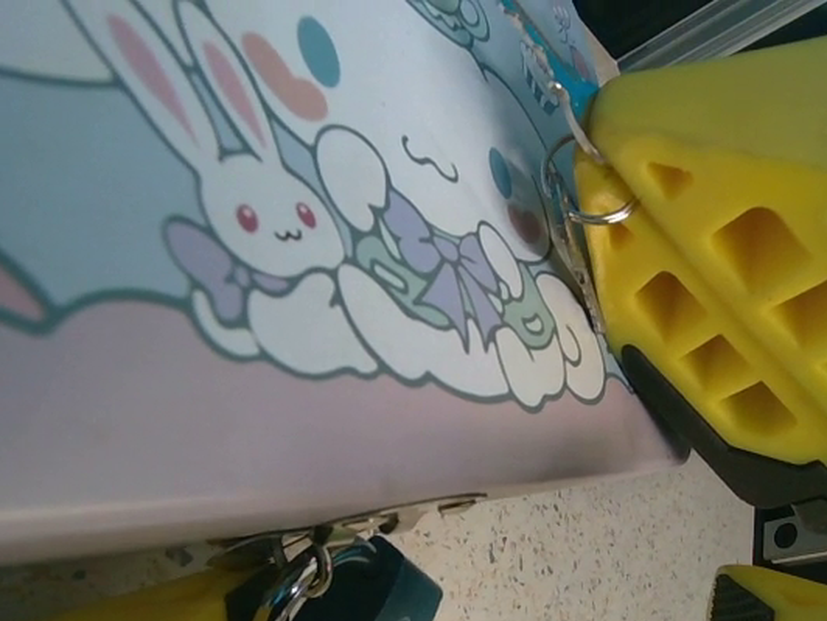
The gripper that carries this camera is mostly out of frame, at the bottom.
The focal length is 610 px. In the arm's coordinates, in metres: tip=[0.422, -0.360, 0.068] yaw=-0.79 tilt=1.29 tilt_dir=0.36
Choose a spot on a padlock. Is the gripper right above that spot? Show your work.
Padlock: at (353, 615)
Where the gripper would land: (431, 605)
Error right in the picture ≈ -0.016 m
Error up in the picture ≈ -0.004 m
Picture right, in the arm's axes = (cos(yaw), sin(yaw)) = (cos(-0.79), sin(-0.79)) = (0.704, -0.710)
Picture up, in the arm's axes = (-sin(yaw), cos(yaw)) = (0.710, 0.704)
Move = error right · picture right + error up · picture up = -0.016 · (0.704, -0.710) + (-0.004) · (0.710, 0.704) = (-0.014, 0.009) m
Target = tip + move = (0.422, -0.360) + (-0.014, 0.009) = (0.408, -0.351) m
Length of the move = √((-0.014)² + 0.009²) = 0.017 m
Lined up (within 0.02 m)? 0.017 < 0.02, so yes
